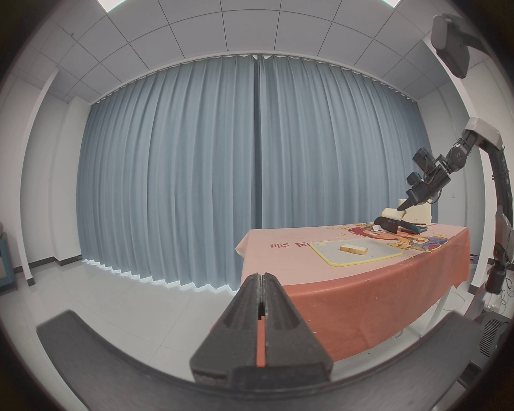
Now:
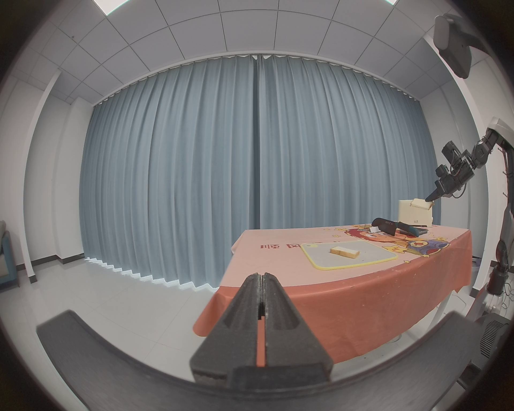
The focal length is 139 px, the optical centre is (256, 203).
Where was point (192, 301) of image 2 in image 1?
[194, 302]
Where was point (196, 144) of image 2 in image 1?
[197, 144]
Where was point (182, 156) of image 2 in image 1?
[182, 156]
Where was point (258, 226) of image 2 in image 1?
[260, 226]
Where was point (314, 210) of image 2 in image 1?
[315, 210]
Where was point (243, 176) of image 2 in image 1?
[245, 176]
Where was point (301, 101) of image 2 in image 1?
[302, 102]
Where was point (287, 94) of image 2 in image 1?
[288, 94]
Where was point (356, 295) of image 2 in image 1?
[370, 288]
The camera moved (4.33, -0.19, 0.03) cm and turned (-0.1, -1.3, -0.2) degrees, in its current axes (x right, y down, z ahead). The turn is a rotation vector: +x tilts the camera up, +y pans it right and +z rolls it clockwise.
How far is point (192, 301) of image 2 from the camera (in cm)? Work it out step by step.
Match in image 1: (194, 302)
Lens distortion: too large to triangulate
Depth by eye ≈ 107.7 cm
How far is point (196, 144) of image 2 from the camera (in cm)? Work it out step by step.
Match in image 1: (197, 144)
Lens distortion: too large to triangulate
Depth by eye ≈ 130.1 cm
